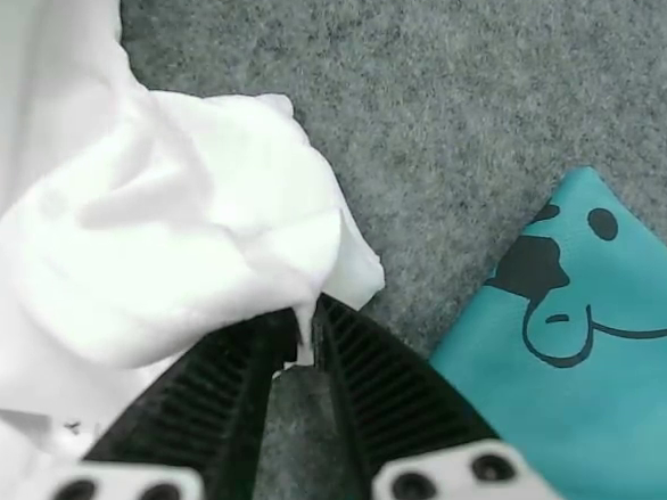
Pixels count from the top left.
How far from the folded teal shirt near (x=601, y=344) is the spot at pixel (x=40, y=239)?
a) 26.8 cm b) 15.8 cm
b) 15.8 cm
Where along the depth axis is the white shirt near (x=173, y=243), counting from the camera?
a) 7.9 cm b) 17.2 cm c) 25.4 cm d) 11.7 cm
d) 11.7 cm
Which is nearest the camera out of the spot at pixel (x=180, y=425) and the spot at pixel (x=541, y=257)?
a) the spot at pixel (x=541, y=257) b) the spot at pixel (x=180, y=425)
b) the spot at pixel (x=180, y=425)
